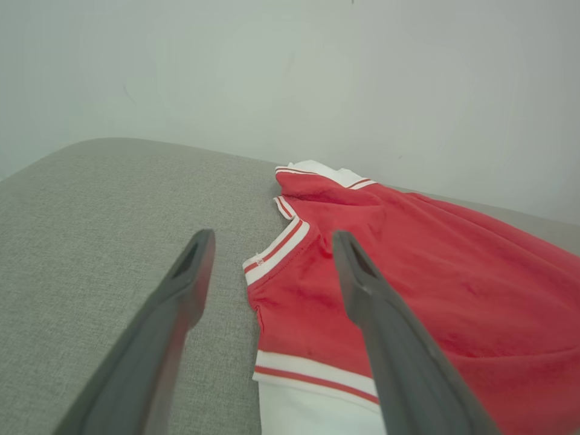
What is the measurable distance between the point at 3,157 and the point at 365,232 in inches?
34.14

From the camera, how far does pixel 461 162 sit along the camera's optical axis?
66.4 cm

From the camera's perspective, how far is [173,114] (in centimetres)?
61.1

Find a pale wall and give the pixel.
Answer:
(298, 72)

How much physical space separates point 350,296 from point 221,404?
5.08 inches

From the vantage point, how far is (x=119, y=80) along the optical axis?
574mm

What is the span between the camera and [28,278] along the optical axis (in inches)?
7.80

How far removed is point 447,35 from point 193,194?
1.757 ft

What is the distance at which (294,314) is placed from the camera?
208mm

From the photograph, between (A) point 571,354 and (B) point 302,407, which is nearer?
(B) point 302,407

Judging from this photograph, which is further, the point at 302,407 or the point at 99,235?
the point at 99,235

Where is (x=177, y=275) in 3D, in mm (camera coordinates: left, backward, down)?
(33, -83, 17)

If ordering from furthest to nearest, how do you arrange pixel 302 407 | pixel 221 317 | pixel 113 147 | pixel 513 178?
1. pixel 513 178
2. pixel 113 147
3. pixel 221 317
4. pixel 302 407

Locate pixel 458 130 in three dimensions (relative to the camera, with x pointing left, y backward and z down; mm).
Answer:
(-342, -630, -178)

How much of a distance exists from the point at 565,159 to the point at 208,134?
76.2 cm

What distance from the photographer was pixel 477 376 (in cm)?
19.8

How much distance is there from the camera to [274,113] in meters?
0.61

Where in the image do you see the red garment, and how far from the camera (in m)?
(449, 290), 0.268 m

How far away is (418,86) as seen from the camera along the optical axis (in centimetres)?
58.9
